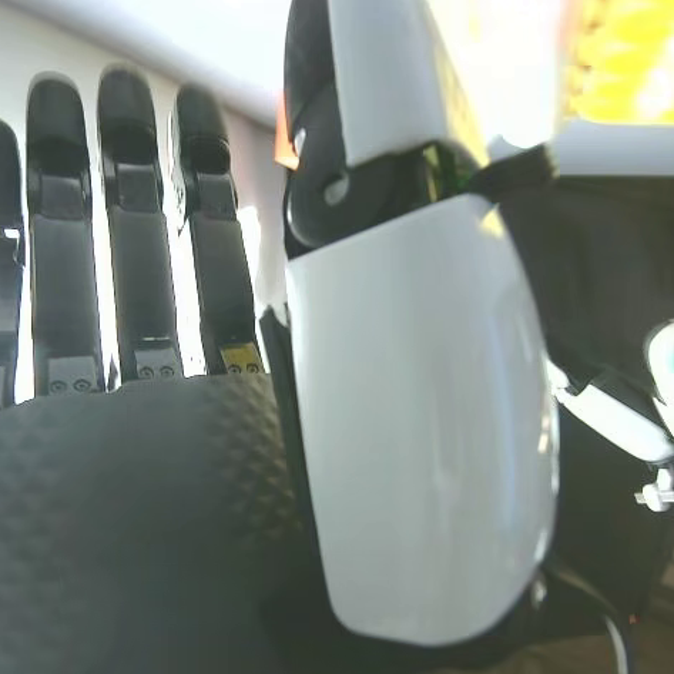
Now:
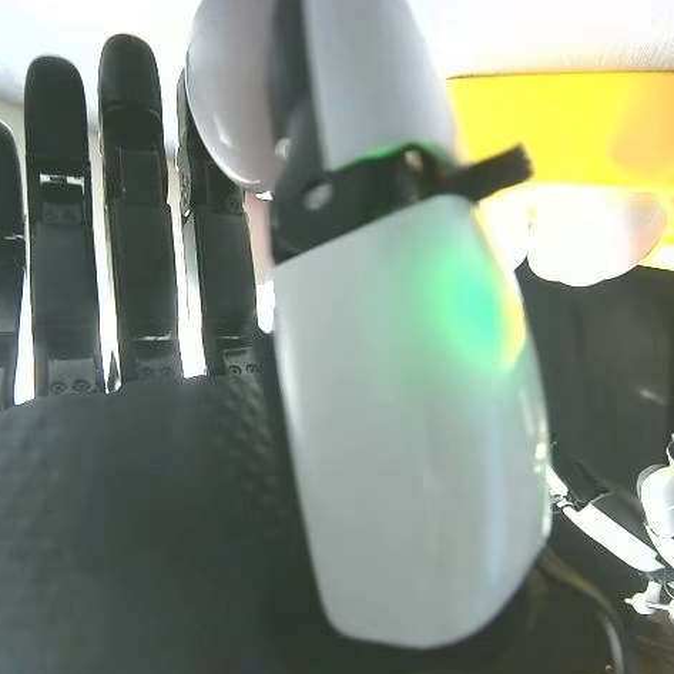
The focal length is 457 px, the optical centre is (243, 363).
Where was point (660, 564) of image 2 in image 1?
[670, 446]
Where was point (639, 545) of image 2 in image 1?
[644, 425]
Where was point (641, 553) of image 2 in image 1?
[648, 437]
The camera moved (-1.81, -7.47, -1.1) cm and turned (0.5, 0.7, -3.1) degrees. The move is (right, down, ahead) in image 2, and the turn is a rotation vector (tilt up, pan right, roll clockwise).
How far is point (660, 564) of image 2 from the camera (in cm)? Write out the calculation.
Match in image 1: (670, 446)
Lens distortion: too large to triangulate
Estimated depth ≈ 32.1 cm
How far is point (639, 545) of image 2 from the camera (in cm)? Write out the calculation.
Match in image 1: (644, 425)
Lens distortion: too large to triangulate
Estimated depth ≈ 32.4 cm
